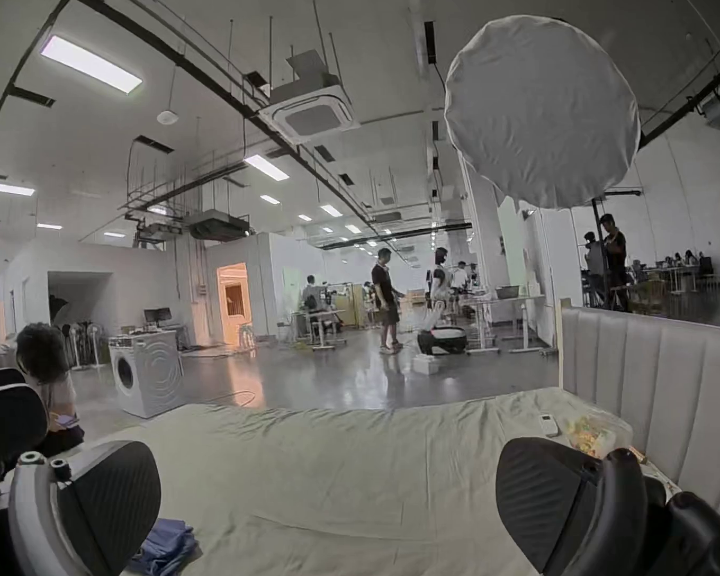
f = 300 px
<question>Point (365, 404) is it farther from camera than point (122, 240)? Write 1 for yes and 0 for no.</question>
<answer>0</answer>
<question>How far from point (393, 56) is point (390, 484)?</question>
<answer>Best guess: 6.13 m.</answer>
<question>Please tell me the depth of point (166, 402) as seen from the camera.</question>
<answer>The depth is 2.50 m.</answer>
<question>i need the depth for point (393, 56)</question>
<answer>I'd say 4.48 m.</answer>
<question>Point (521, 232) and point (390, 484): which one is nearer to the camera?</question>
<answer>Point (390, 484), I think.</answer>
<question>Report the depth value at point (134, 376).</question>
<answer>Close to 2.27 m.</answer>
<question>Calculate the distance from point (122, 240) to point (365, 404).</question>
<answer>Approximately 8.05 m.</answer>
